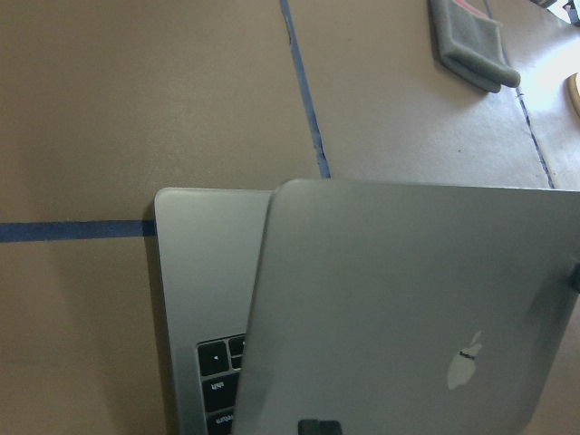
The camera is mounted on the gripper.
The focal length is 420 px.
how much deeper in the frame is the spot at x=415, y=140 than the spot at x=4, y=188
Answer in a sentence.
Along the depth axis, the spot at x=415, y=140 lies beyond the spot at x=4, y=188 by 212 mm.
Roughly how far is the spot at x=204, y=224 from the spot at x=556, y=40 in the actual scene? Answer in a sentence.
Going straight from the spot at x=204, y=224 to the spot at x=556, y=40 covers 823 mm.
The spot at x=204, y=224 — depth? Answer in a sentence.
Looking through the camera, the spot at x=204, y=224 is about 261 mm away.
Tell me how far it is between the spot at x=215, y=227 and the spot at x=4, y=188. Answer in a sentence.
distance from the spot at x=215, y=227 to the spot at x=4, y=188 is roughly 113 mm
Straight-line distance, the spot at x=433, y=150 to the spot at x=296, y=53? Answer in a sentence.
The actual distance between the spot at x=433, y=150 and the spot at x=296, y=53 is close to 175 mm.
